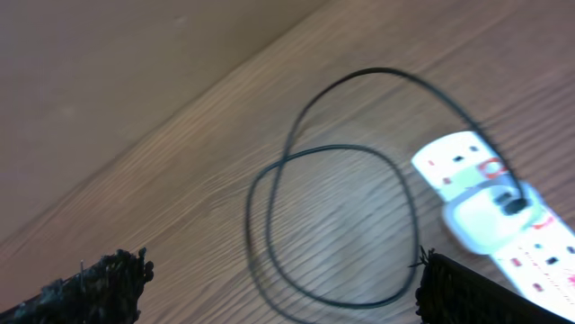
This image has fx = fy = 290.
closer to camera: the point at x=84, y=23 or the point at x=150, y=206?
the point at x=84, y=23
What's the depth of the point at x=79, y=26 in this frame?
30.1 cm
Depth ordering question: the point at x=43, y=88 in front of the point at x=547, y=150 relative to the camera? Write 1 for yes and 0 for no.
0
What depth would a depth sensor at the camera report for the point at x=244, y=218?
37.2 cm
